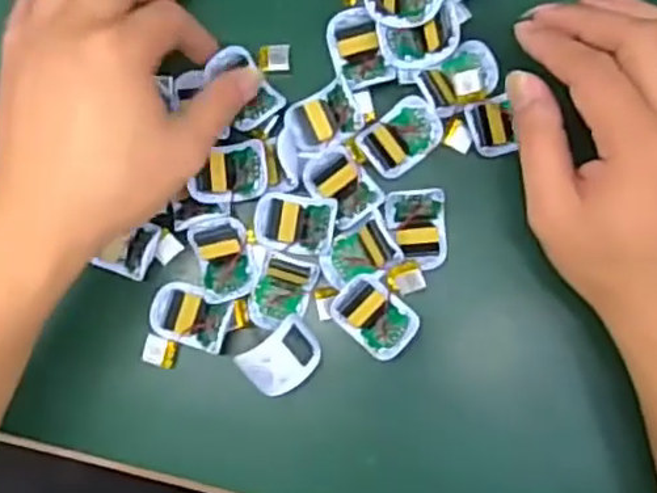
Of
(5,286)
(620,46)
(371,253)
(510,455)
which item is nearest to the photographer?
(5,286)

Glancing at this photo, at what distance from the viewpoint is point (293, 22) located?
44.5 cm

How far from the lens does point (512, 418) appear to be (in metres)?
0.477

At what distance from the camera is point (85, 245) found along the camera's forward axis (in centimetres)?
34.4

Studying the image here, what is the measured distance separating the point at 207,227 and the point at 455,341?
0.178m

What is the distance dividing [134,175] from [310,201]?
0.360ft

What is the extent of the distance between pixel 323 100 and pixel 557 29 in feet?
0.411

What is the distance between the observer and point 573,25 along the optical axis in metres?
0.374

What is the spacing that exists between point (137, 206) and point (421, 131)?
0.515ft

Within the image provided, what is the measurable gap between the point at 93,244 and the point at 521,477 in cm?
28.0

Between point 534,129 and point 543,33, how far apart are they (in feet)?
0.147

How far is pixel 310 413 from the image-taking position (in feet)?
1.684

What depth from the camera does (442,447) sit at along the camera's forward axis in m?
0.501

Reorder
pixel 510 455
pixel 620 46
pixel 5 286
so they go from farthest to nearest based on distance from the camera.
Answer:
pixel 510 455
pixel 620 46
pixel 5 286

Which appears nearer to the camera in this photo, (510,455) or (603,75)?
(603,75)

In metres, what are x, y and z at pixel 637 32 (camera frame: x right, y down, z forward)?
(0.136, -0.094, 0.357)

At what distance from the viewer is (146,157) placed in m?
0.347

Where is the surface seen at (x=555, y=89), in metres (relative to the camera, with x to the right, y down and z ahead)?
(0.103, -0.071, 0.366)

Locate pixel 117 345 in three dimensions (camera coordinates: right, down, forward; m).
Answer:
(-0.123, 0.057, 0.470)

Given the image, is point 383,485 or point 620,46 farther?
point 383,485

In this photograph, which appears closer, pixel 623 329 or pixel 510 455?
pixel 623 329

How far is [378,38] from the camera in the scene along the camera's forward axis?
16.83 inches

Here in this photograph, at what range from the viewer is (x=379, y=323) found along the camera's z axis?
1.373 ft
